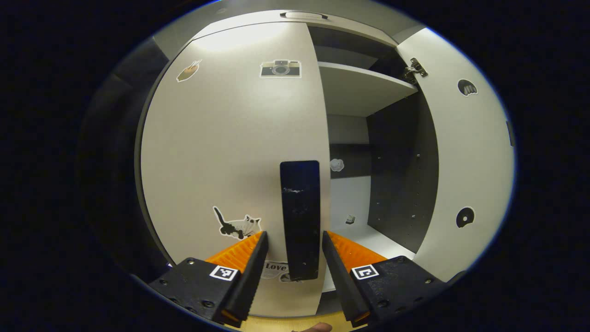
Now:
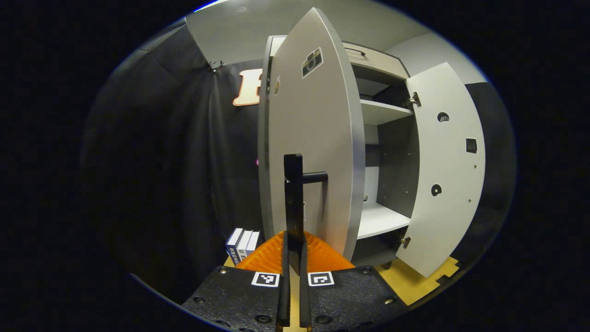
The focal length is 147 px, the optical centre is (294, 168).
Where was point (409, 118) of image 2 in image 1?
[413, 98]
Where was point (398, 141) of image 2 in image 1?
[398, 135]
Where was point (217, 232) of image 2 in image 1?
hidden
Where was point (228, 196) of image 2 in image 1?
hidden
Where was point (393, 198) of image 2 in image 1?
[392, 223]
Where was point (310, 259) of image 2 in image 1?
on the gripper
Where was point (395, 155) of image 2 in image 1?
[395, 157]
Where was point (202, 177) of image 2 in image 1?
hidden
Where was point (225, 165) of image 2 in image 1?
hidden
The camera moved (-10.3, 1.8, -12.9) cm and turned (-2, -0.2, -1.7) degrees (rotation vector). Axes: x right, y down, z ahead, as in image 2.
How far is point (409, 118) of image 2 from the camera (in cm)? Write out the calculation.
In image 1: (413, 98)
Lens distortion: too large to triangulate
Depth ≈ 28.8 cm
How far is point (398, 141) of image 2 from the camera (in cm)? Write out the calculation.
In image 1: (398, 135)
Lens distortion: too large to triangulate
Depth ≈ 34.8 cm
